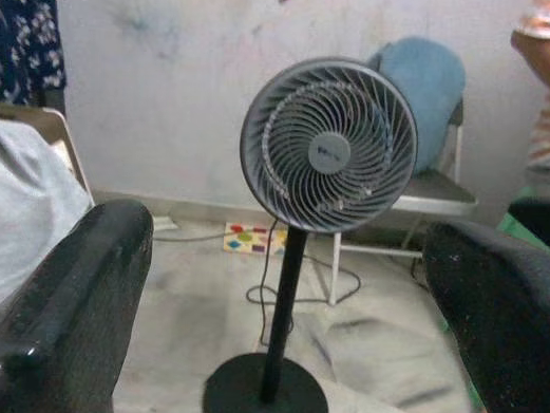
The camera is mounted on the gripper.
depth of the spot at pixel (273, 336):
0.92 m
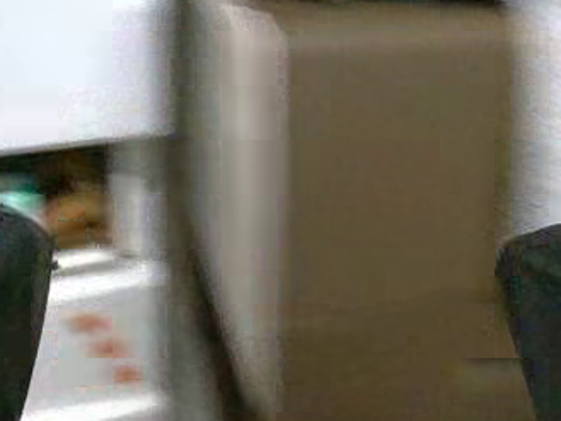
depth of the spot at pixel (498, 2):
0.29 m
